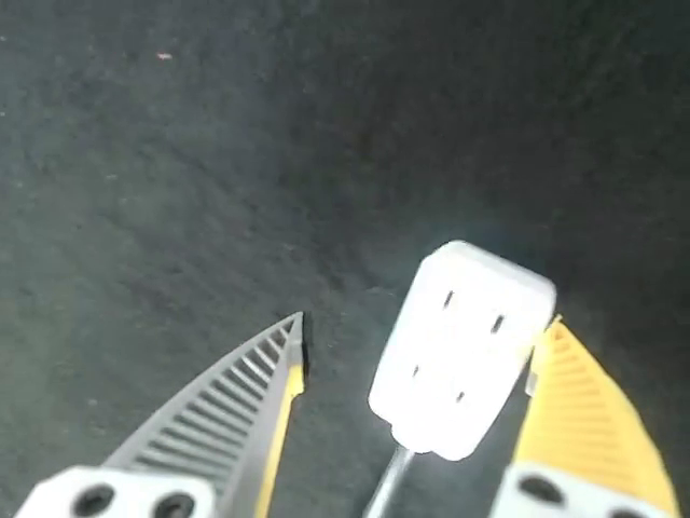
Operator: Checking: how far is point (592, 409) from my camera right now?
Robot: 0.090 m.
Operator: How far off is the white plastic outlet socket at pixel (464, 345) from point (32, 203)?
Robot: 0.137 m.
Operator: What's the depth of the white plastic outlet socket at pixel (464, 345) in this frame?
Robot: 0.119 m.
Operator: Distance of point (221, 434) from the lens?
Robot: 0.087 m.
Operator: What is the true 3D distance from point (193, 316) to point (25, 159)?
Robot: 0.071 m.
Operator: From the camera, how far is point (80, 151)?
Robot: 0.148 m.
Operator: Kindly provide the distance between point (519, 358) and point (80, 151).
Robot: 0.135 m.
Operator: How far is point (32, 203) from me, looking through this camera?
Robot: 0.155 m.
